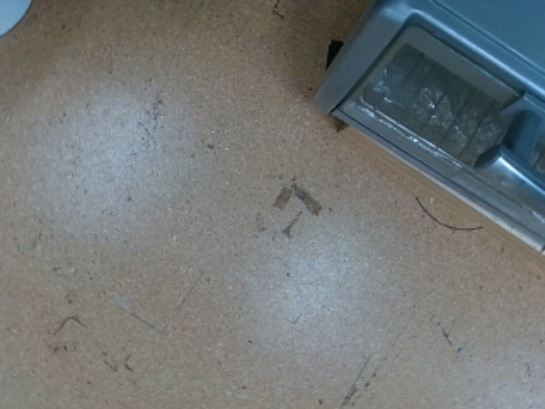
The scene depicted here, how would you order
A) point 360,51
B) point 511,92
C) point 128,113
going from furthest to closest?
point 128,113
point 360,51
point 511,92

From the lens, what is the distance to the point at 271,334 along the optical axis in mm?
531

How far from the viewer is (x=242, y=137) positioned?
0.521m

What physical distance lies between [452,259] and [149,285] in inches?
12.22

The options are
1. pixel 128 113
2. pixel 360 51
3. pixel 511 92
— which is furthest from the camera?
pixel 128 113

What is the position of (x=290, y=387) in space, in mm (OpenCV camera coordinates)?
(10, 189, 535)

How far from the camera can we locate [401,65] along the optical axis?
0.455 m

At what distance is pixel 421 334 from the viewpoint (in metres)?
0.543

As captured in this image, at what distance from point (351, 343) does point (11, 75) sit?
1.399ft

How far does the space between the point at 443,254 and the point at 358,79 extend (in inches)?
10.11

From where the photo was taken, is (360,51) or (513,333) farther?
(513,333)

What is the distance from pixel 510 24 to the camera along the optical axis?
0.284m

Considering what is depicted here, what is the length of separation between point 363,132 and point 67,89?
0.287 m

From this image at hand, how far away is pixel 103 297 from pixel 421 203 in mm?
334

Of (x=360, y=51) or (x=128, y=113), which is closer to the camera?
(x=360, y=51)

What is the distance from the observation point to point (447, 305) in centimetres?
54.3

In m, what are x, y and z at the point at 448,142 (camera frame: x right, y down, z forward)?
(0.147, -0.052, 0.458)

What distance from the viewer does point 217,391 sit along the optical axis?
0.530m

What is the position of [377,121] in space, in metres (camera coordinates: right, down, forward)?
(0.081, -0.067, 0.436)

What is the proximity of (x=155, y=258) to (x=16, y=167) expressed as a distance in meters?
0.159

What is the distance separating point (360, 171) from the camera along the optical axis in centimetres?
53.1

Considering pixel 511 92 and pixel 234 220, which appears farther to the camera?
pixel 234 220

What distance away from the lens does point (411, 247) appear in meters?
0.538
